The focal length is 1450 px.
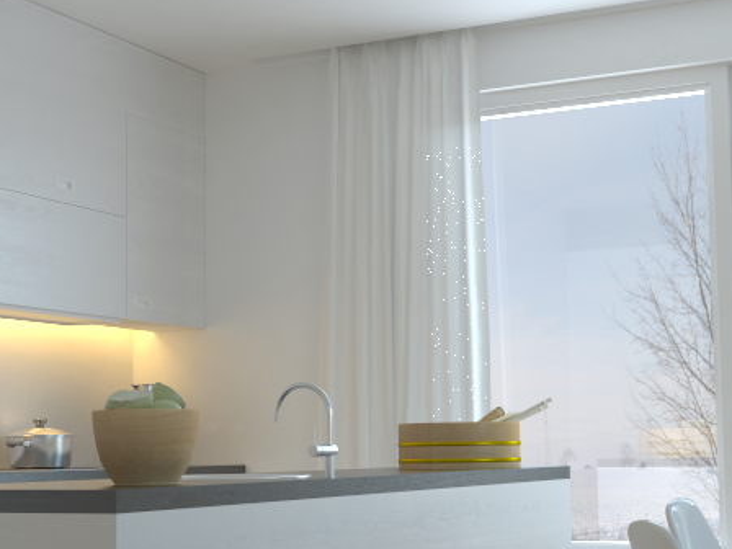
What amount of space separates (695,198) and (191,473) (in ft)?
7.47

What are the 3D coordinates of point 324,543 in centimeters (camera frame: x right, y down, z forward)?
(-9, 57, 304)

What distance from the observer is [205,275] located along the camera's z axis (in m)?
6.42

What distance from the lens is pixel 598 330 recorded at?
5.70 meters

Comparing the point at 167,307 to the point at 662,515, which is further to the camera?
the point at 167,307

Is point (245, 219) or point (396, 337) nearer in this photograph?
point (396, 337)

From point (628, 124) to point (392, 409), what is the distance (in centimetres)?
147

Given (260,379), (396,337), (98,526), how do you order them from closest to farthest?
(98,526) → (396,337) → (260,379)

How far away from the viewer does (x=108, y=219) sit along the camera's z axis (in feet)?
19.0

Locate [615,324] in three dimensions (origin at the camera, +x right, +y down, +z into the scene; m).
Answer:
(0.98, 0.20, 5.67)

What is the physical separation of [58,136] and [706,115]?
98.0 inches

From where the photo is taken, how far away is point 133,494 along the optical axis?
8.00ft

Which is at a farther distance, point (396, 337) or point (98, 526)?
point (396, 337)

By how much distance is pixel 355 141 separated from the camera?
6107 mm

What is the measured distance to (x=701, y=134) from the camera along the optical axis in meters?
5.60

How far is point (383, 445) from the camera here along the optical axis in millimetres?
5876

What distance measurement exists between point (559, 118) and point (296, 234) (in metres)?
1.23

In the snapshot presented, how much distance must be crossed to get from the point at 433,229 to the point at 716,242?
1.12 m

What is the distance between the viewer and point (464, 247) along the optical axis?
5805 mm

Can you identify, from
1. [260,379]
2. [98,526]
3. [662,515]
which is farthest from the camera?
[260,379]

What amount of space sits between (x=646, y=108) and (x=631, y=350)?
953 millimetres

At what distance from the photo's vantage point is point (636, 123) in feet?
18.8

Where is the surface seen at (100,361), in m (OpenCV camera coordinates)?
(-1.16, 0.38, 6.33)
